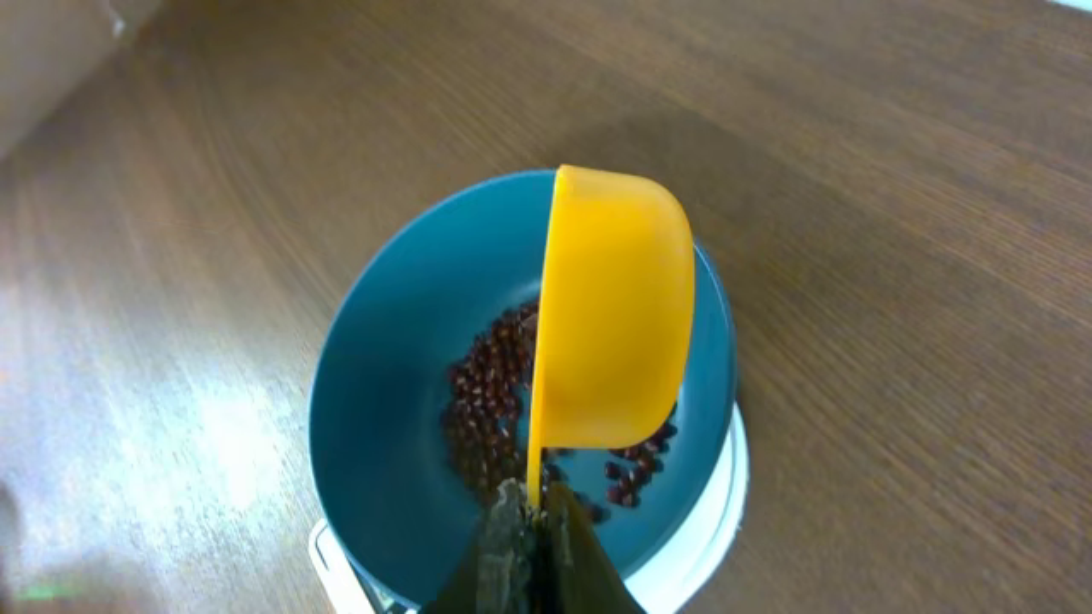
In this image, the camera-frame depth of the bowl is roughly 268 millimetres.
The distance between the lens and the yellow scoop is 101 millimetres.
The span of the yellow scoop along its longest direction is 55 millimetres.
